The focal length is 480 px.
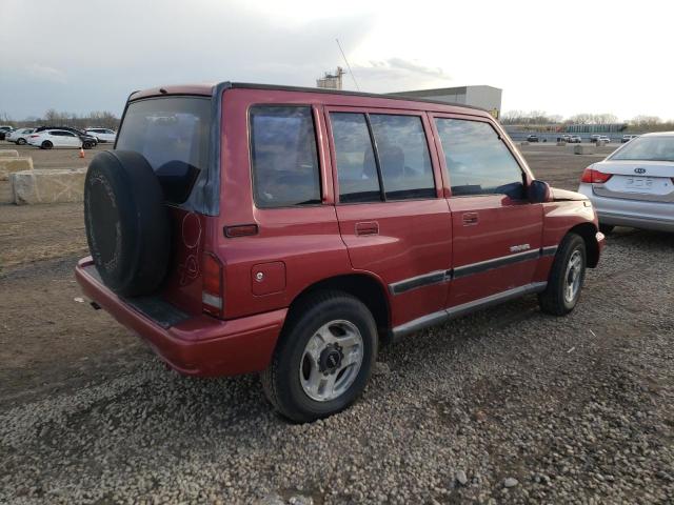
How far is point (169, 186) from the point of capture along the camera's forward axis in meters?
2.71

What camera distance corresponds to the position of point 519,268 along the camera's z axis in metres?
3.99

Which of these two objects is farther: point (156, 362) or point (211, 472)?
point (156, 362)

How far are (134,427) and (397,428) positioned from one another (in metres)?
1.53

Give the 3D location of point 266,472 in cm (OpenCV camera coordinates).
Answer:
(-36, 112, 247)

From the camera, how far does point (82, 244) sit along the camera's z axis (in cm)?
689

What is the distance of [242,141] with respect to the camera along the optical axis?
2463mm

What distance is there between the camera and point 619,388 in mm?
3287

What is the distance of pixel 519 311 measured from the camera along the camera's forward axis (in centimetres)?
470

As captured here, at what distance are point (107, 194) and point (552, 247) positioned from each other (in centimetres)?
354

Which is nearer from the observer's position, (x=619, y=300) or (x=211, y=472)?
(x=211, y=472)

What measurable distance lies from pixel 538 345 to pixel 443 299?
3.62 ft

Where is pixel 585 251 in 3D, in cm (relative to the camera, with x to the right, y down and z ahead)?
(242, -1, 472)

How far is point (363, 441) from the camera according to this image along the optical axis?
2.72 meters

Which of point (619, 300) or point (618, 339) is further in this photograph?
point (619, 300)

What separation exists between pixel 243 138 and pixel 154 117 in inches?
34.7

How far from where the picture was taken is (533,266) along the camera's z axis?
4.12 metres

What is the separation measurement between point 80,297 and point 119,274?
2666mm

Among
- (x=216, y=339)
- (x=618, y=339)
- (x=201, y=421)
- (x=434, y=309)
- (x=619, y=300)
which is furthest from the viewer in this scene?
(x=619, y=300)

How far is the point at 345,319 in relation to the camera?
282 cm

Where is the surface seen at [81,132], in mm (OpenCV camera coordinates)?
(-21325, -10069, 40406)

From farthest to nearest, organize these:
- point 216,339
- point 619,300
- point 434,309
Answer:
point 619,300 > point 434,309 > point 216,339

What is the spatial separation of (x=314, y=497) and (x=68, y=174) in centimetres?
1081
